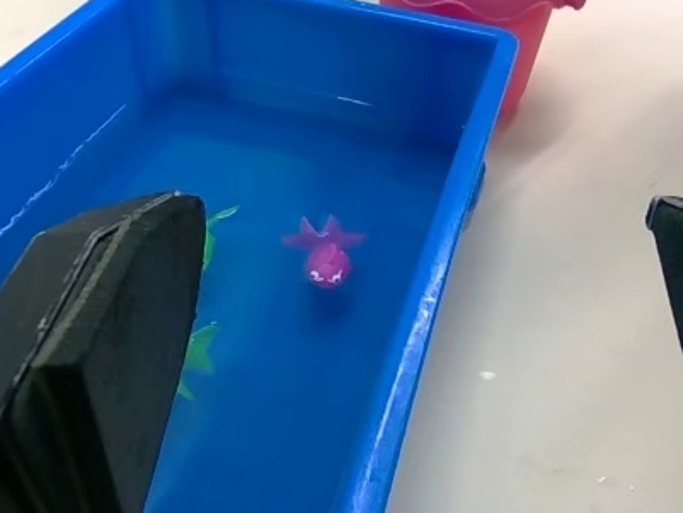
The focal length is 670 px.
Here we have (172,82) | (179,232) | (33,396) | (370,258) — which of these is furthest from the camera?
(172,82)

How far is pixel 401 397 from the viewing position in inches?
6.86

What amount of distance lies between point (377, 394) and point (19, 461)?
125mm

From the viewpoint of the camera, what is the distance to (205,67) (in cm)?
36.8

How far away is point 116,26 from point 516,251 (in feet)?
0.74

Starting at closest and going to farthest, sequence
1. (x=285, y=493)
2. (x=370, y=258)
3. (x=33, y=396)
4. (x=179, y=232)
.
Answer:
1. (x=33, y=396)
2. (x=179, y=232)
3. (x=285, y=493)
4. (x=370, y=258)

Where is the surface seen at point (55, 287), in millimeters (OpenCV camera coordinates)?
(-27, 3, 66)

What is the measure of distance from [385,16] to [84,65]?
144 millimetres

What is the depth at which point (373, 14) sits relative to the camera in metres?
0.33

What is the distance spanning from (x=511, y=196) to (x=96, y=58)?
0.22m

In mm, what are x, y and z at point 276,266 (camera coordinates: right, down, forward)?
(-28, 4, 287)

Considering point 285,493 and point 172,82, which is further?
point 172,82

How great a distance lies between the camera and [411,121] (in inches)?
13.69

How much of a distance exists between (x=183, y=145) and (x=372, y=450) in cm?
23.6

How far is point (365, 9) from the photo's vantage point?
328mm

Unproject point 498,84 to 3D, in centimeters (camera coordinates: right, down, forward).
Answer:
(6.6, -7.4, 27.9)

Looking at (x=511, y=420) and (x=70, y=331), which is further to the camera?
(x=511, y=420)

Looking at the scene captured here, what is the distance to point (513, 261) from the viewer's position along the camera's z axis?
1.064 feet

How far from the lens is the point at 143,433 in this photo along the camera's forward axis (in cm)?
7.4

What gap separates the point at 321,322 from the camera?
0.876 ft

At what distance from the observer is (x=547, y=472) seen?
248 millimetres

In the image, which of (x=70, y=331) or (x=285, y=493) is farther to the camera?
(x=285, y=493)

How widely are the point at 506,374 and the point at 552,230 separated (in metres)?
0.10
